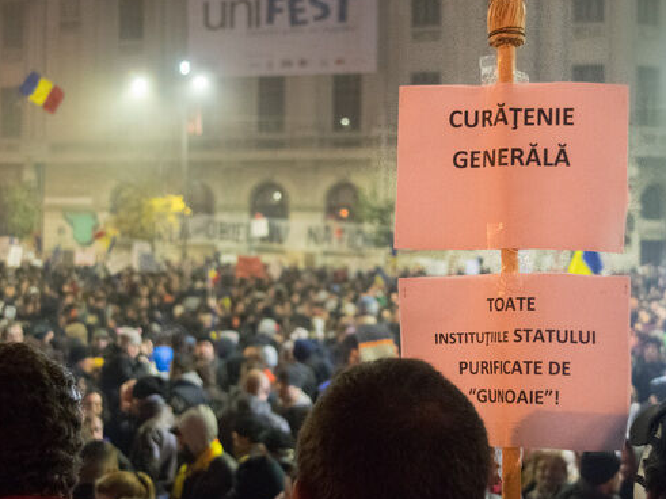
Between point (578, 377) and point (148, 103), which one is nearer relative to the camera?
point (578, 377)

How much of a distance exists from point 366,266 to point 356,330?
2089 centimetres

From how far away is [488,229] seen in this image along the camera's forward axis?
2.36 meters

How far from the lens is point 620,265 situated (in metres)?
23.6

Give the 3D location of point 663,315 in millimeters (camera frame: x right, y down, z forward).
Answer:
(4728, 941, 13214)

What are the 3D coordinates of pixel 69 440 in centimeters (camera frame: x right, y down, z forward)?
(-50, 36, 179)

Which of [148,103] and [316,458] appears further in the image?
[148,103]

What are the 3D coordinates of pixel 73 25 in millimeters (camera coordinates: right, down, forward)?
(-9895, -8582, 35892)

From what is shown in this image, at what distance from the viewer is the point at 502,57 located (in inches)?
94.1

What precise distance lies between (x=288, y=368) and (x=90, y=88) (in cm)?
3063

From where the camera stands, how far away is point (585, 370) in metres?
2.27

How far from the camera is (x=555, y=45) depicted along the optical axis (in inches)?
302

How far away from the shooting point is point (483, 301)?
7.71 feet

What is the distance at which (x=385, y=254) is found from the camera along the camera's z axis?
29.7 m

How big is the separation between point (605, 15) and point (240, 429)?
26.9m

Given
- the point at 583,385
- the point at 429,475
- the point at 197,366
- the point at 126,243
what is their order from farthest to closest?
the point at 126,243
the point at 197,366
the point at 583,385
the point at 429,475

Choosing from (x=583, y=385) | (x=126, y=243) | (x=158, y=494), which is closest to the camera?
(x=583, y=385)

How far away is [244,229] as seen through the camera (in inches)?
1013

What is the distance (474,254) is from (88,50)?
23868 mm

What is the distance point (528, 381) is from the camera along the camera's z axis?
2.30 meters

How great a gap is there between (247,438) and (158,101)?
31631 millimetres

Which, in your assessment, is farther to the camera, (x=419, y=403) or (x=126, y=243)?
(x=126, y=243)

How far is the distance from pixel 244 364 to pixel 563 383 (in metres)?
6.25
